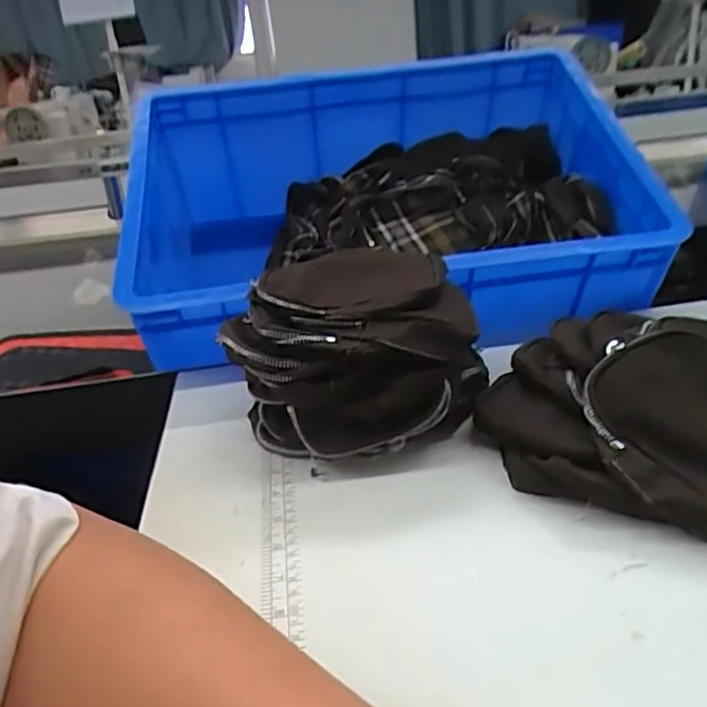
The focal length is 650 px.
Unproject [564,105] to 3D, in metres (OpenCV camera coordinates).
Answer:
(0.250, -0.293, 0.774)

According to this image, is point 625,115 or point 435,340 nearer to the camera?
point 435,340

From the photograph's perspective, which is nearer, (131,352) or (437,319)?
(437,319)

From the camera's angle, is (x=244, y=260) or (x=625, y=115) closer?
(x=244, y=260)

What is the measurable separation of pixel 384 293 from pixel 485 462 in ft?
0.449

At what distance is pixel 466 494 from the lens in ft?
1.362

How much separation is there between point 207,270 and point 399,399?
502 mm

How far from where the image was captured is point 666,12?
2014 millimetres

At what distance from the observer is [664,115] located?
1073mm

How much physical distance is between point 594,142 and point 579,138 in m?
0.038

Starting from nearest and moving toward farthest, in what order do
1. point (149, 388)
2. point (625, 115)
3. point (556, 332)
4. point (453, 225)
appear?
point (556, 332)
point (149, 388)
point (453, 225)
point (625, 115)

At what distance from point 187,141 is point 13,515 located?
637mm

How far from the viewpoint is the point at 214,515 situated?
421 millimetres

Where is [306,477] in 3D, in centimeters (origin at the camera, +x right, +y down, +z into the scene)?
(-3.2, 8.4, 44.4)

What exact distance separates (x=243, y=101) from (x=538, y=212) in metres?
0.369

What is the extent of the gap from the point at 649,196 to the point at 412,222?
0.255m

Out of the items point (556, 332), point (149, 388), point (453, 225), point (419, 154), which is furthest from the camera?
point (419, 154)

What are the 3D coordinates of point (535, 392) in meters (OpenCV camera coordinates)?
(0.129, 0.028, 0.462)

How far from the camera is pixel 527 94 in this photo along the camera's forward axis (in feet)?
2.816

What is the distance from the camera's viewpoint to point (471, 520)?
394 mm

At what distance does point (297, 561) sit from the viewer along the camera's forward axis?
0.375 metres

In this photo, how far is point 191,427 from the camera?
0.520m

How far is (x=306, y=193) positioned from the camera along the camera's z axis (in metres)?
0.851
